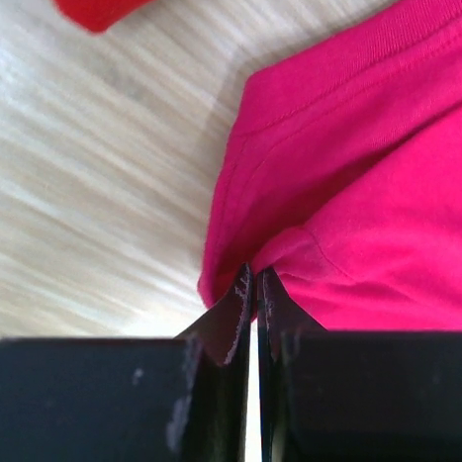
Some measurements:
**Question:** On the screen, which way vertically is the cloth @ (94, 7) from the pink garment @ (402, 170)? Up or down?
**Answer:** up

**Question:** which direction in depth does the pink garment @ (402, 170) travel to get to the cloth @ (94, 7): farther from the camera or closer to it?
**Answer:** closer

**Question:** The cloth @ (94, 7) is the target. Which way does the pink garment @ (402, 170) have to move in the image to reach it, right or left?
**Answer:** left

